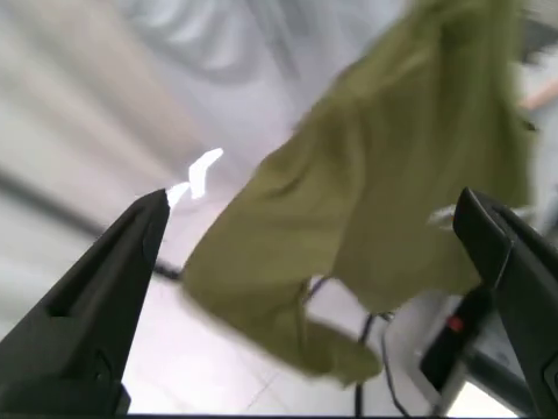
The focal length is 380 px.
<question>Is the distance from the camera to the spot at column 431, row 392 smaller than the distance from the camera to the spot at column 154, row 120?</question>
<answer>yep</answer>
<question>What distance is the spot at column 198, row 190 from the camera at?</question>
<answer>around 63in</answer>
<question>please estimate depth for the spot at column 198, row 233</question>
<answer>around 59in</answer>
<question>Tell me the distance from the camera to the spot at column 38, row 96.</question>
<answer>around 42in</answer>
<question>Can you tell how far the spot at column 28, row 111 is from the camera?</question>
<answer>around 42in</answer>
